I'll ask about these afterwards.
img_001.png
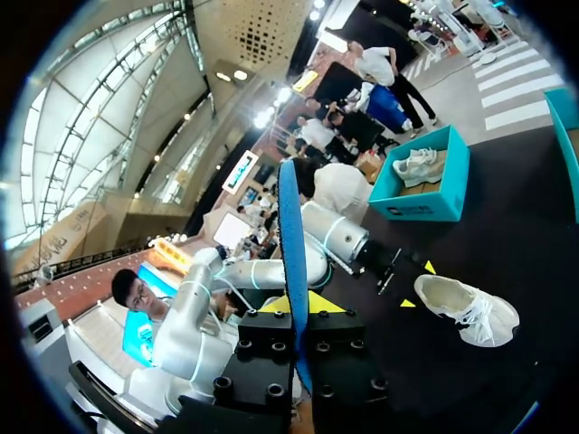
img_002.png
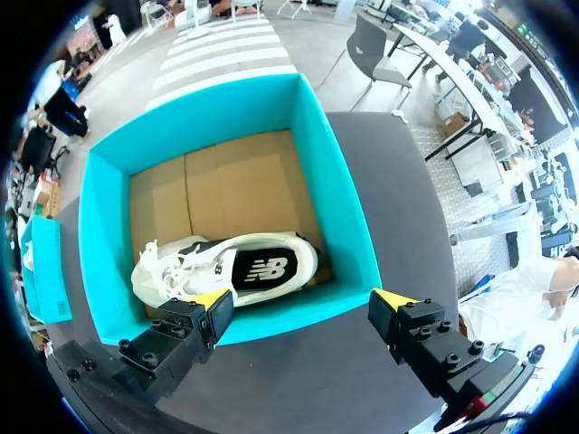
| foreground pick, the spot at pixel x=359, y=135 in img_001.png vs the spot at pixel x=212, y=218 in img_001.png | The spot at pixel x=359, y=135 in img_001.png |
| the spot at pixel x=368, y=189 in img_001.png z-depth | 1.27 m |
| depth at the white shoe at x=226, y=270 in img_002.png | 0.17 m |
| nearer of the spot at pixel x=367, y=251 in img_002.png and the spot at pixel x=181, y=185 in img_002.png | The spot at pixel x=367, y=251 in img_002.png |
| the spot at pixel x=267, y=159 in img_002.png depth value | 0.32 m |
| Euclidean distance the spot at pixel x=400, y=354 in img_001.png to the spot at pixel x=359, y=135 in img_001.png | 2.92 m |
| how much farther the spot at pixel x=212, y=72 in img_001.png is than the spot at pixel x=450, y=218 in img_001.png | 4.03 m |
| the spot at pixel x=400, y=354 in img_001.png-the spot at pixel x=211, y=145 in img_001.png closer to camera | The spot at pixel x=400, y=354 in img_001.png |
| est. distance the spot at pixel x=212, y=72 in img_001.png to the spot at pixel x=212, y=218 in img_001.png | 5.41 m |
